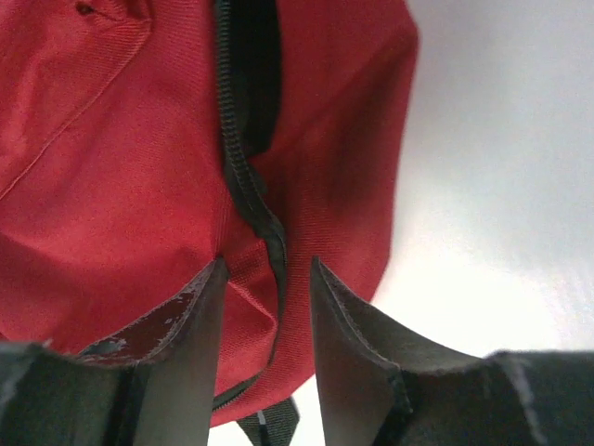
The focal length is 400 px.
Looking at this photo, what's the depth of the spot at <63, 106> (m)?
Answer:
0.185 m
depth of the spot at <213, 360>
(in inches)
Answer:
4.6 in
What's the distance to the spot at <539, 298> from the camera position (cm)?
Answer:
15.3 cm
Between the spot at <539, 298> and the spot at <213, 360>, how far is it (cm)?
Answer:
12.0 cm
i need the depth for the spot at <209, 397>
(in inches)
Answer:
4.2 in
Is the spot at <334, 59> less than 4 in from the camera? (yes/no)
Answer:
no
